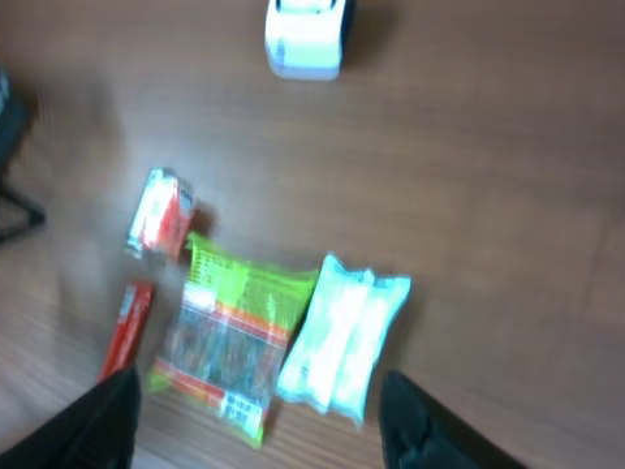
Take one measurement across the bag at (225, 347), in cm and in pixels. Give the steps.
Actual size ≈ 14.4 cm
Opposite edges: (207, 406), (251, 264)
Apparent size = sqrt((251 - 207)^2 + (406 - 264)^2) = 149 px
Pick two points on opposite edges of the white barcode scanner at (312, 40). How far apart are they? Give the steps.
Actual size ≈ 9.2 cm
Opposite edges: (266, 40), (345, 40)
Apparent size = 345 - 266 = 79 px
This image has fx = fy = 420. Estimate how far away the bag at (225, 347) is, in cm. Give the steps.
Distance = focal length * actual size / apparent size = 420 * 14.4 / 149 = 40.6 cm
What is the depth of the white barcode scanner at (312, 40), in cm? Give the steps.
Distance = focal length * actual size / apparent size = 420 * 9.2 / 79 = 48.9 cm
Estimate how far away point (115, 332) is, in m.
0.464
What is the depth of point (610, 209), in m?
0.359
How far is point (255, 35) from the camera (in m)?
0.551
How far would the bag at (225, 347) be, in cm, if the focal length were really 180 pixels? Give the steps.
Distance = focal length * actual size / apparent size = 180 * 14.4 / 149 = 17.4 cm
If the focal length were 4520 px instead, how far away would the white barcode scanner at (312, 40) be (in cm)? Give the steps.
Distance = focal length * actual size / apparent size = 4520 * 9.2 / 79 = 526.4 cm
